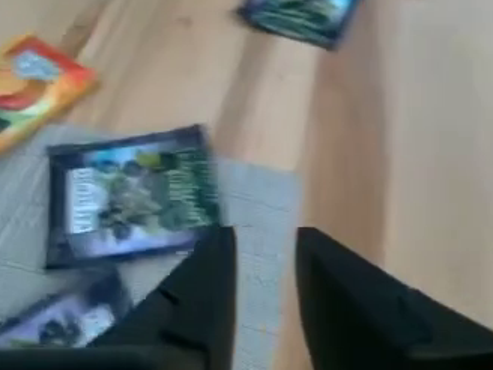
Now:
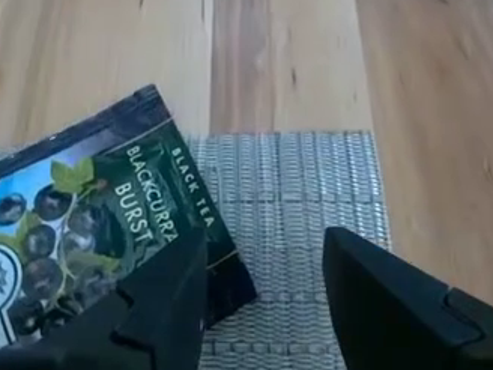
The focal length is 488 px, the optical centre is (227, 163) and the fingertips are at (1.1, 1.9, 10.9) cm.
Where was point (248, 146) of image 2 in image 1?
[237, 168]
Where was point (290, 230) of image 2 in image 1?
[247, 215]
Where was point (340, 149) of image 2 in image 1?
[281, 181]
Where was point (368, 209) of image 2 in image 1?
[287, 214]
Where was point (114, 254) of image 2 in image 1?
[160, 203]
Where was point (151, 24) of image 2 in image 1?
[192, 89]
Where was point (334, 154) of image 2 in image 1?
[277, 183]
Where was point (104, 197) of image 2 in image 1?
[161, 174]
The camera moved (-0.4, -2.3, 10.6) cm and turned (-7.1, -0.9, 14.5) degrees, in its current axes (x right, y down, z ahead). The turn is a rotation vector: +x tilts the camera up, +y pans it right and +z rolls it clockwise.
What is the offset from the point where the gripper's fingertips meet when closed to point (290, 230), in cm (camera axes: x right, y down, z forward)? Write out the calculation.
In image 1: (247, 215)
Lens distortion: small
With the camera's turn undone = (247, 215) rotated by (7.1, 0.9, -14.5) degrees = (259, 147)
Parallax in y = 147 − 230 = -83 px
Pixels from centre = 147 − 163 = -16 px
Depth = (focal length × move down − pixels from centre × move ahead) / parallax = (488 × (-2.3) − (-16) × 10.6) / (-83) = (-1122.4 − (-169.6)) / (-83) = -952.8 / (-83) = 11.5 cm
Right of the camera = (x − centre x) × depth / focal length = (290 − 227) × 11.5 / 488 = 1.5 cm
Down from the camera = (y − centre y) × depth / focal length = (230 − 163) × 11.5 / 488 = 1.6 cm
Offset = (right, down, depth) − fingertips = (1.5, 1.6, 11.5) − (1.1, 1.9, 10.9) = (0.4, -0.3, 0.6) cm
Is that point where the fingertips would close? maybe
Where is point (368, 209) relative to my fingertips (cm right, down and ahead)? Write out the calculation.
In image 1: (287, 214)
Lens distortion: small
With the camera's turn undone = (287, 214) rotated by (7.1, 0.9, -14.5) degrees = (298, 136)
Parallax in y = 136 − 209 = -73 px
Pixels from centre = 136 − 163 = -27 px
Depth = (focal length × move down − pixels from centre × move ahead) / parallax = (488 × (-2.3) − (-27) × 10.6) / (-73) = (-1122.4 − (-286.2)) / (-73) = -836.2 / (-73) = 11.5 cm
Right of the camera = (x − centre x) × depth / focal length = (368 − 227) × 11.5 / 488 = 3.3 cm
Down from the camera = (y − centre y) × depth / focal length = (209 − 163) × 11.5 / 488 = 1.1 cm
Offset = (right, down, depth) − fingertips = (3.3, 1.1, 11.5) − (1.1, 1.9, 10.9) = (2.2, -0.8, 0.6) cm
Is that point where the fingertips would close? maybe
